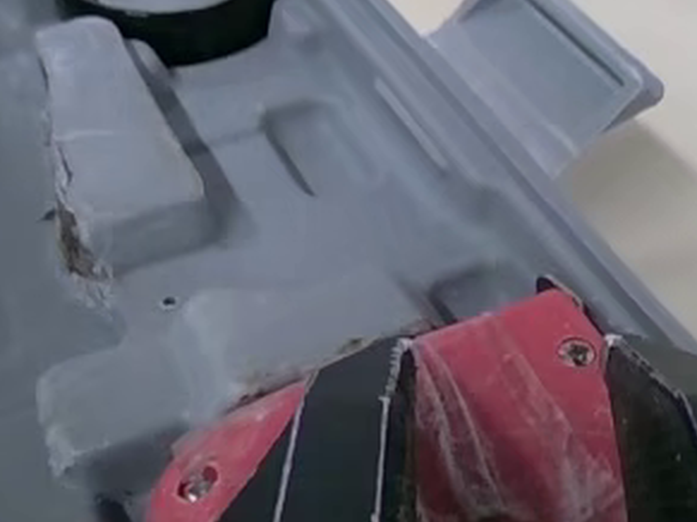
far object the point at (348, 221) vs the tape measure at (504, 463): the point at (348, 221)
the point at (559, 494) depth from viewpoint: 0.093 m
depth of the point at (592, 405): 0.101 m
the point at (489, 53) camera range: 0.156 m
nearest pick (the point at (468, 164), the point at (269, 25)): the point at (468, 164)
